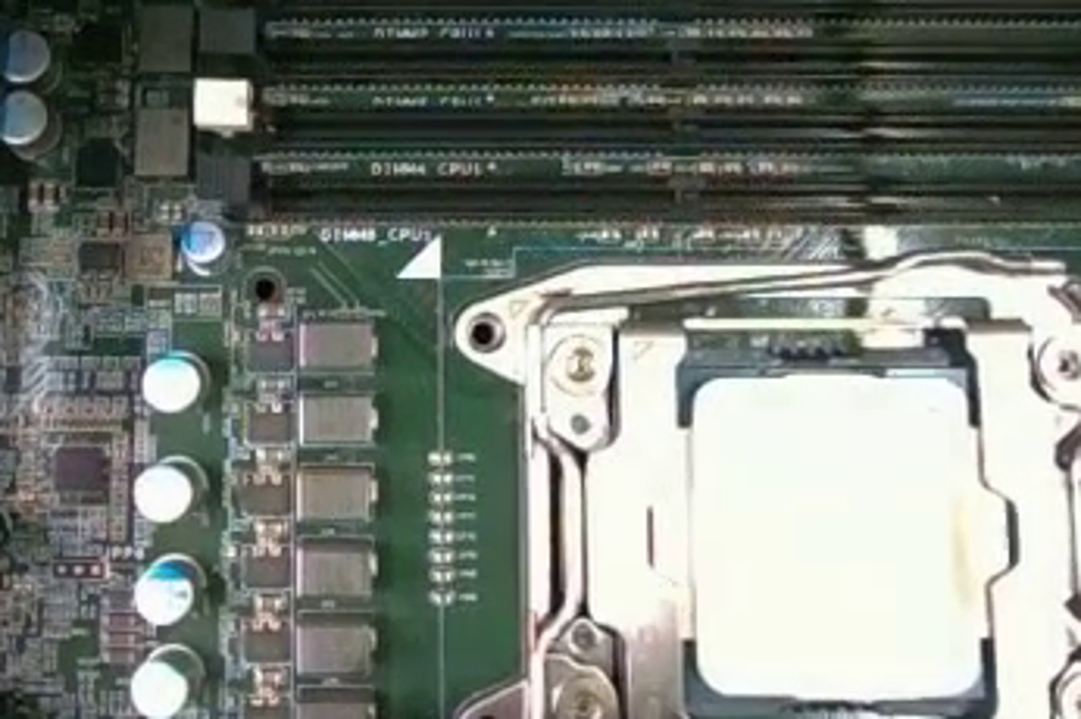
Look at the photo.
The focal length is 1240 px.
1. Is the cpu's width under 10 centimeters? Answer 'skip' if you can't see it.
Yes.
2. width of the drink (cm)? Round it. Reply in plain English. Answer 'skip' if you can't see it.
skip
